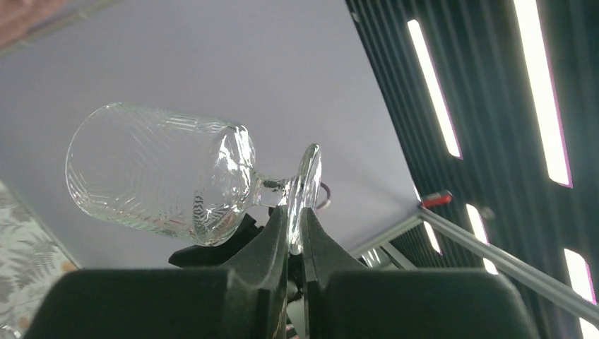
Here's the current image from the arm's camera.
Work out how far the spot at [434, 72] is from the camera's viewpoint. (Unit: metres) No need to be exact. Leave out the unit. 2.7
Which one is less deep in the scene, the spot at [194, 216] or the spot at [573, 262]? spot at [194, 216]
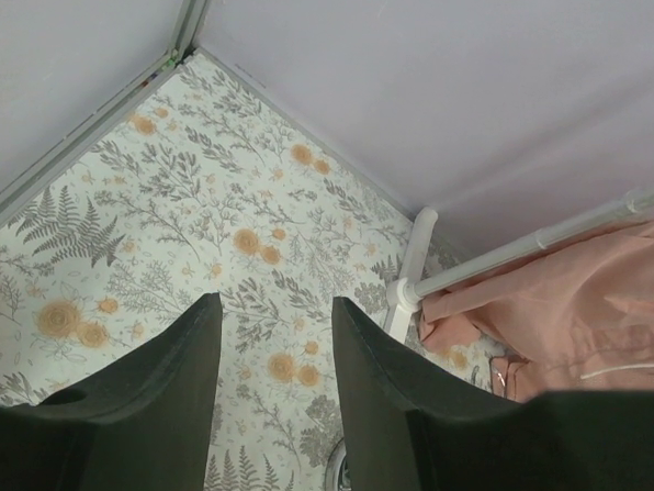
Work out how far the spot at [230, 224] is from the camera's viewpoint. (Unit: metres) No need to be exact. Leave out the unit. 0.7
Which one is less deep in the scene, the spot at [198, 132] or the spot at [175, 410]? spot at [175, 410]
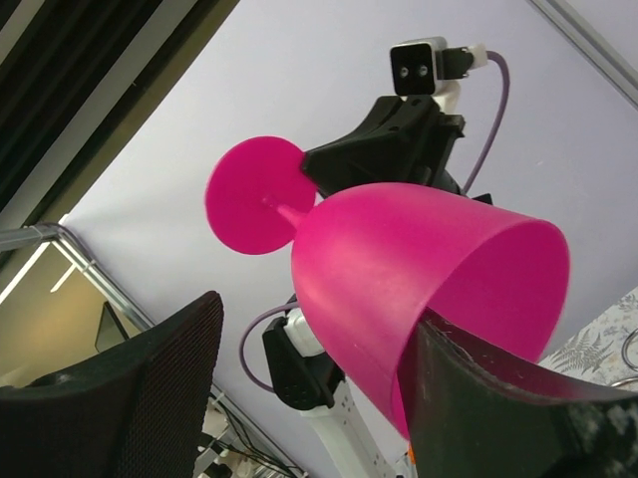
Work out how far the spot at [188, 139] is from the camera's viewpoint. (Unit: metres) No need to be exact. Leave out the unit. 0.9
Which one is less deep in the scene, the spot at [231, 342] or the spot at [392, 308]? spot at [392, 308]
